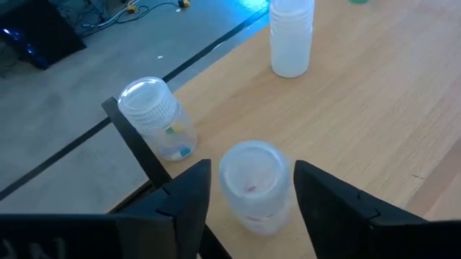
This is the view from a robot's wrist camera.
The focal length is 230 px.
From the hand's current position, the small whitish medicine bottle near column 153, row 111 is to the left.
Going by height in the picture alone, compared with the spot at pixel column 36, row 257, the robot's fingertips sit higher.
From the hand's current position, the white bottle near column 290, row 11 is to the right.
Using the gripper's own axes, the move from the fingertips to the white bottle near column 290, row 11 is 3.1 cm right, 7.9 cm up and 8.6 cm forward.
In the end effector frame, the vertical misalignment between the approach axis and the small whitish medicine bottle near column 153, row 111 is 1.9 cm up.
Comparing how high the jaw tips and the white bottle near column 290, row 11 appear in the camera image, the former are lower.
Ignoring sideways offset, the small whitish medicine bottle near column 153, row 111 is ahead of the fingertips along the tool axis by 3.8 cm.
